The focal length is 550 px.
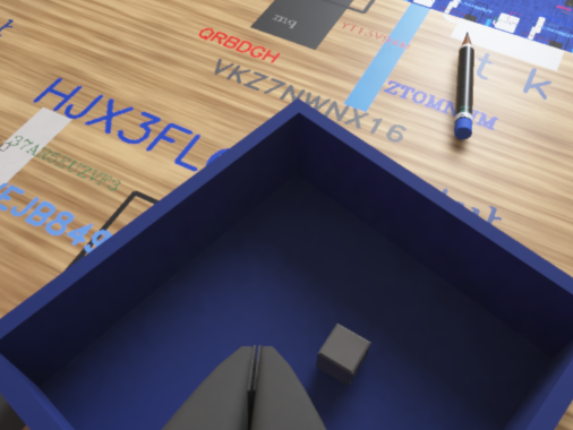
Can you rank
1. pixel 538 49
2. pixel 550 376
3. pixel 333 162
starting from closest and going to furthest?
pixel 550 376 < pixel 333 162 < pixel 538 49

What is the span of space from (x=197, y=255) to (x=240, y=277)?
0.083ft

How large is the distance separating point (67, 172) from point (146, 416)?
149 mm

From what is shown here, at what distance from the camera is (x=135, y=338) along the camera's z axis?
0.818 ft

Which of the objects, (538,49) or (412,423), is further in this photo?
(538,49)

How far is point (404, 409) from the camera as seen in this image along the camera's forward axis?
0.231 metres

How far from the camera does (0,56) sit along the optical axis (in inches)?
14.42

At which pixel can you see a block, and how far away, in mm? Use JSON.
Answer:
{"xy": [342, 354], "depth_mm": 228}

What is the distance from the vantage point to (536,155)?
0.321 meters

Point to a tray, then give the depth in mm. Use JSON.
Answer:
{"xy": [284, 284], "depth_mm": 266}

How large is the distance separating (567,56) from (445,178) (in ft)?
0.484

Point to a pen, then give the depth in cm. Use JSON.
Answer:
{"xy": [464, 89], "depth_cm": 33.8}

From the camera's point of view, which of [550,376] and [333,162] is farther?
[333,162]

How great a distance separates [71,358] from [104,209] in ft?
0.276

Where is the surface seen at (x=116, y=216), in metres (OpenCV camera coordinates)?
(-0.090, 0.001, 0.293)

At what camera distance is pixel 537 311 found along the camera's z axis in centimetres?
23.3

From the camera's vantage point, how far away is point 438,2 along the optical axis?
1.804 m

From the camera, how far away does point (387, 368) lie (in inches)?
9.52

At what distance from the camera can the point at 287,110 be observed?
27.0 cm

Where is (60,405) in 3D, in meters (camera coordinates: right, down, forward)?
(-0.095, 0.080, 0.232)
